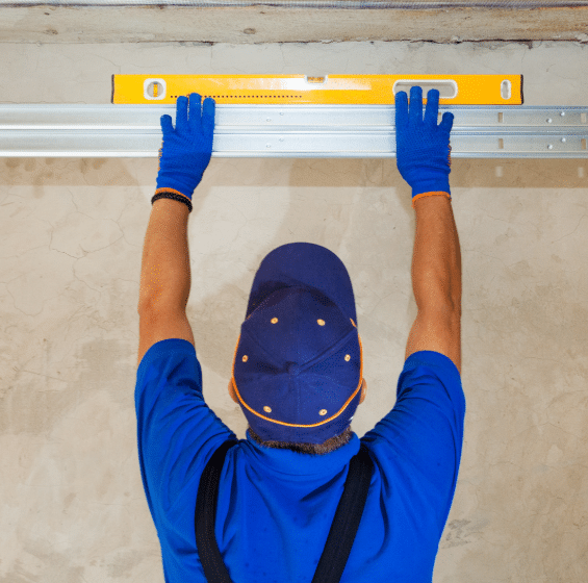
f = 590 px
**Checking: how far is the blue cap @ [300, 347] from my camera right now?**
About 82.6 centimeters from the camera.

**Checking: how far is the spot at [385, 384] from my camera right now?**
About 155.1 centimeters from the camera.

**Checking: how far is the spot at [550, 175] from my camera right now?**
About 155.8 centimeters from the camera.

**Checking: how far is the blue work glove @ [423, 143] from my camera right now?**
About 108.8 centimeters from the camera.

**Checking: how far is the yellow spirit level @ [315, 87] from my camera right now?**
About 113.0 centimeters from the camera.

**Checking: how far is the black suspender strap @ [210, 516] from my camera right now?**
About 83.7 centimeters from the camera.

